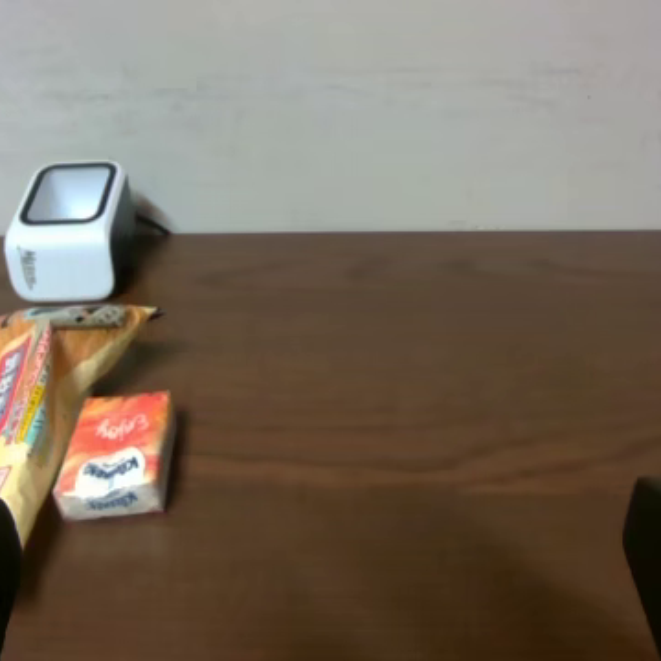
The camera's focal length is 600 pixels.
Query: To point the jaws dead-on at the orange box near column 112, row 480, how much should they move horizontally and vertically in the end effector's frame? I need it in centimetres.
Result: 9.8 cm to the left, then 11.9 cm down
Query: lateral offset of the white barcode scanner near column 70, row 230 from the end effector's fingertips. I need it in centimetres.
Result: 19.5 cm to the left
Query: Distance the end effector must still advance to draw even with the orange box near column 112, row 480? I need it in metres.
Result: around 0.163 m
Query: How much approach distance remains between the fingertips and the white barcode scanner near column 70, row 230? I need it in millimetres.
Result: around 397 mm
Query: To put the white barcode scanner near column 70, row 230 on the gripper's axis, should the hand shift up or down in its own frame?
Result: down
